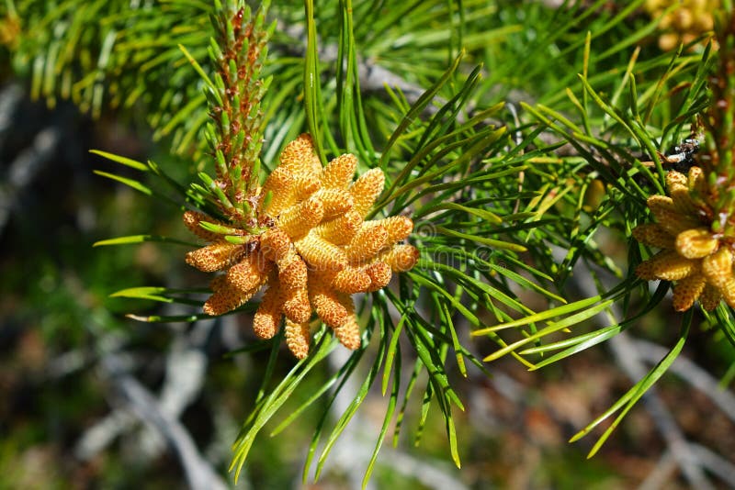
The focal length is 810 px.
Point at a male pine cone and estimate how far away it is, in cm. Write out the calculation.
Pixel: (307, 248)
Opposite edges: (206, 312), (384, 180)
Apparent size = sqrt((384 - 206)^2 + (312 - 180)^2) = 222 px
True size: about 4.5 cm
Depth = focal length * true size / apparent size = 810 * 4.5 / 222 = 16.4 cm
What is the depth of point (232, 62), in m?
0.149
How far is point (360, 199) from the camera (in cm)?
16.6
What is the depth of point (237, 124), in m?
0.152
